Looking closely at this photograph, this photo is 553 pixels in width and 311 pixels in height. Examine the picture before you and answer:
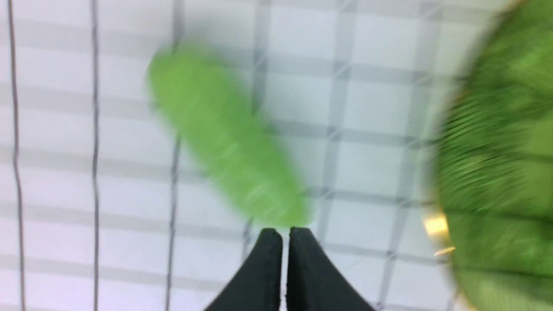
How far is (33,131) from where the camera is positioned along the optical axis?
0.240 m

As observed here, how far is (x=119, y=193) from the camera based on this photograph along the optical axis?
0.248 metres

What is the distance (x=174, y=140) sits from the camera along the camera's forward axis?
24.1cm

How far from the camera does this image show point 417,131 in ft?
0.783

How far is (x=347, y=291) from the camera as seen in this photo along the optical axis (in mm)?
81

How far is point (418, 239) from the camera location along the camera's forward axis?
255mm

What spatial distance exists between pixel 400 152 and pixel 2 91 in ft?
0.803

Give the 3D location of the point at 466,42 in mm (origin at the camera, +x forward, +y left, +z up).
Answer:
(227, -109, 68)

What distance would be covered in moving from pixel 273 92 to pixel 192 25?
0.198 feet

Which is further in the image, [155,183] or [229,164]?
[155,183]

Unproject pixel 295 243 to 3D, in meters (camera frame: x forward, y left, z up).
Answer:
(0.103, -0.005, -0.022)

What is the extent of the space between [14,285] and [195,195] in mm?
141

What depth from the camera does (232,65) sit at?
0.232 m

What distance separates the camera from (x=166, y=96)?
0.690 feet

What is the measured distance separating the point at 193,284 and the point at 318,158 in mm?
119

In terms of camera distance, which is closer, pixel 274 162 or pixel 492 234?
pixel 274 162

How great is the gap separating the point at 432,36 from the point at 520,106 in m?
0.067

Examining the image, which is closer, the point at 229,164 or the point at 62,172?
the point at 229,164

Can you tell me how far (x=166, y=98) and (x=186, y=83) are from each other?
1.4 cm

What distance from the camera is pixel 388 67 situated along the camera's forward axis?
23.1cm

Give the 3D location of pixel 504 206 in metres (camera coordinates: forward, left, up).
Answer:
(0.247, -0.142, -0.029)
